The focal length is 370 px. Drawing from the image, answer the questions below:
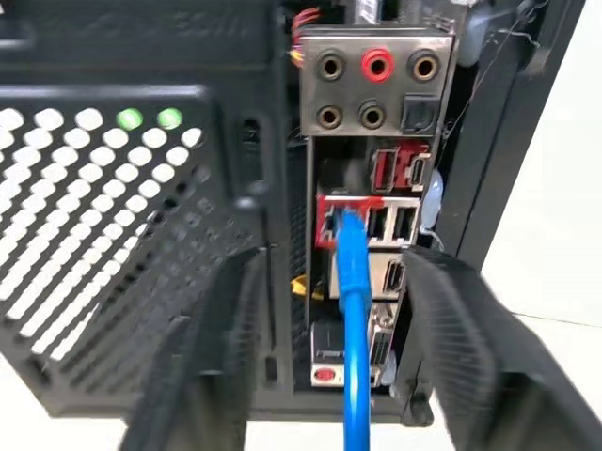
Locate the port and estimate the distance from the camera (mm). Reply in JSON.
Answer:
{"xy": [331, 217], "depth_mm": 123}

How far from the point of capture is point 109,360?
0.531 feet

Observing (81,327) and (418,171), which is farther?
(81,327)

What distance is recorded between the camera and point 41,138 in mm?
104

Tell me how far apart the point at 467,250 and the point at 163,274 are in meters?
0.109

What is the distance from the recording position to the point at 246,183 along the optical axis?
0.114 metres

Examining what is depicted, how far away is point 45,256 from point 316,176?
0.097m

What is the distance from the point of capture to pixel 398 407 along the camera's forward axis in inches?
7.36

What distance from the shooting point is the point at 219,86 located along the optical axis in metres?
0.098

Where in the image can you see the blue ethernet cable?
(353, 319)

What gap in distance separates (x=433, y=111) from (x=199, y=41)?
6.4 cm

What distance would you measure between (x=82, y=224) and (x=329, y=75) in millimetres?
90

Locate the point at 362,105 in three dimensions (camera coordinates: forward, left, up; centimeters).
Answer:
(10.2, -1.8, 3.3)

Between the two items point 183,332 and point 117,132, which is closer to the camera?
point 183,332

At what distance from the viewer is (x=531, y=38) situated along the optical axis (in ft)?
0.292

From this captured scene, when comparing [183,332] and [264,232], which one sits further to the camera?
[264,232]

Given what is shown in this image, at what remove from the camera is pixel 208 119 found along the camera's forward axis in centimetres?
10.1

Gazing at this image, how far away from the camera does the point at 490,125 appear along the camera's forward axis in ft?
0.342

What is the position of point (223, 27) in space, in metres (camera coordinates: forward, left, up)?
(0.090, 0.018, 0.048)
